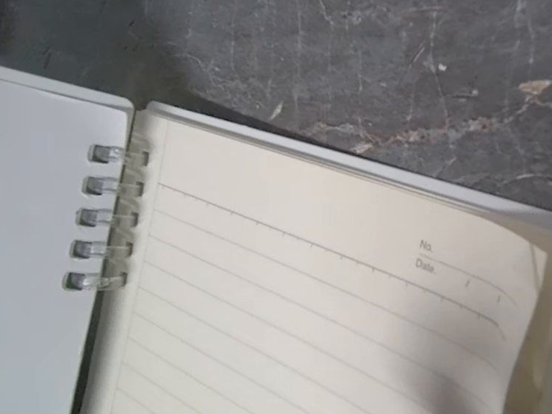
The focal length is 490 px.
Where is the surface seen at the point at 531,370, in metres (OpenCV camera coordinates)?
(0.054, 0.033, 0.096)

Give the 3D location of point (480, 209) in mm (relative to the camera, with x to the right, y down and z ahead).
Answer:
(47, 1, 107)

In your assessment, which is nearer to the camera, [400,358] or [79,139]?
[400,358]

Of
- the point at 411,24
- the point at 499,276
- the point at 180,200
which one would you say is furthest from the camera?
the point at 180,200

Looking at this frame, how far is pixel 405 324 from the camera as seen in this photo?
11.7 centimetres

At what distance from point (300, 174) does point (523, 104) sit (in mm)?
64

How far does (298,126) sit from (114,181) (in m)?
0.07

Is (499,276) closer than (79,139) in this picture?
Yes

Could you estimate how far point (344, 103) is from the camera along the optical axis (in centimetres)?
13.7

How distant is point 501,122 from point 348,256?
5.1 centimetres

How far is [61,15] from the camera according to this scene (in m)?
0.25

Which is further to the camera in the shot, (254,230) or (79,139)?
(79,139)

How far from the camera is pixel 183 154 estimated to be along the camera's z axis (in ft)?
0.58

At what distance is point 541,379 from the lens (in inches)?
3.74

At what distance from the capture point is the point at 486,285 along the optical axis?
0.10 m

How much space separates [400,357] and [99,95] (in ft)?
0.41

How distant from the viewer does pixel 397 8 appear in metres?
0.13

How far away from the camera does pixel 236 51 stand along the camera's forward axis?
170 millimetres

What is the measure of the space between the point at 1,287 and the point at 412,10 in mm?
161

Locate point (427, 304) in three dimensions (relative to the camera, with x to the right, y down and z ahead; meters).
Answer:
(0.036, 0.022, 0.113)

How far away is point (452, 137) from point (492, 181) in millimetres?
15

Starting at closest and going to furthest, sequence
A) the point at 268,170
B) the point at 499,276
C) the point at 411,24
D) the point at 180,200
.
the point at 499,276 < the point at 411,24 < the point at 268,170 < the point at 180,200

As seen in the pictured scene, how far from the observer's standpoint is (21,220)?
0.19m
